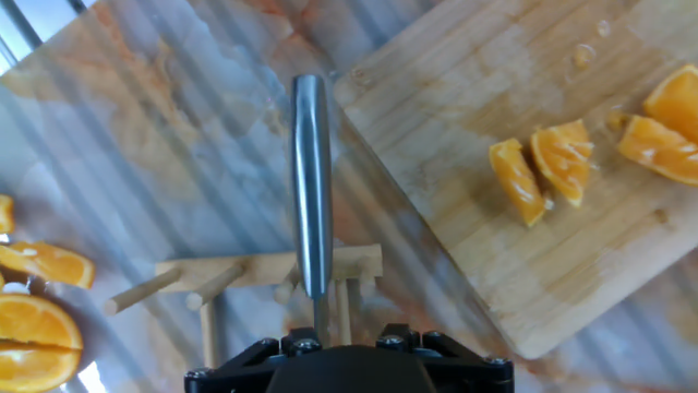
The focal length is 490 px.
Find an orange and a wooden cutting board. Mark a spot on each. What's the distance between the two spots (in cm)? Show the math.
Orange: at (507, 162), depth ~ 31.0 cm
Wooden cutting board: at (476, 80), depth ~ 32.8 cm
Difference across the image ~ 5.8 cm
Depth difference = 32.8 - 31.0 = 1.8 cm
Straight-line distance = sqrt(difference across the image**2 + depth difference**2) = sqrt(5.8**2 + 1.8**2) = 6.1 cm
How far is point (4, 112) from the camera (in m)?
0.343
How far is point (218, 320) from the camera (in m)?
0.350
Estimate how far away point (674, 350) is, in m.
0.350
